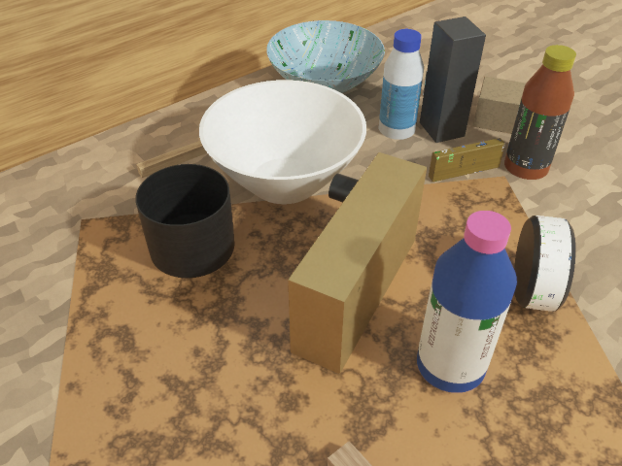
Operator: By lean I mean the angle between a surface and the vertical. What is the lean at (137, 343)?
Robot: 90°
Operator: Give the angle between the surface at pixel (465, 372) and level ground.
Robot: 90°
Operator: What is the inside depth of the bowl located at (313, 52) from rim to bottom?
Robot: 5 cm
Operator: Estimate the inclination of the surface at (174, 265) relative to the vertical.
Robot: 1°
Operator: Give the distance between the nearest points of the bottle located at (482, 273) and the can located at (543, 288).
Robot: 5 cm
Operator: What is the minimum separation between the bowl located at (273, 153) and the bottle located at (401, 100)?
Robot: 6 cm
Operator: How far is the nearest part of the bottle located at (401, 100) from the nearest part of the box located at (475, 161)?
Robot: 7 cm
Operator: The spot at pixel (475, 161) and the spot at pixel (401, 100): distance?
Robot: 11 cm
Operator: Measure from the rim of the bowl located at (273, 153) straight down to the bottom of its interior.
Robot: 7 cm
